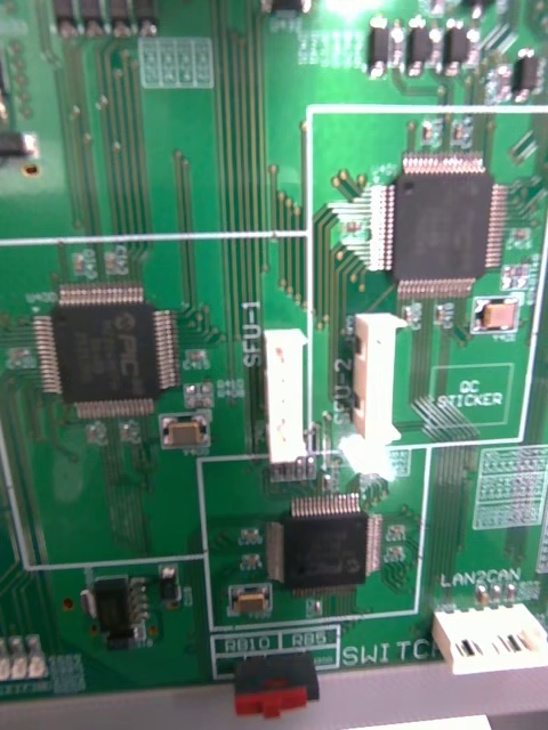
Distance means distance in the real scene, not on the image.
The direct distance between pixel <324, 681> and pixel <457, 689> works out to 1.9 cm.
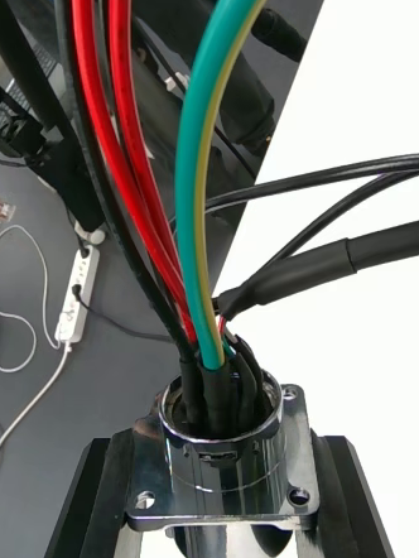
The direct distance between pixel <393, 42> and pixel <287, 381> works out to 30.0 cm.
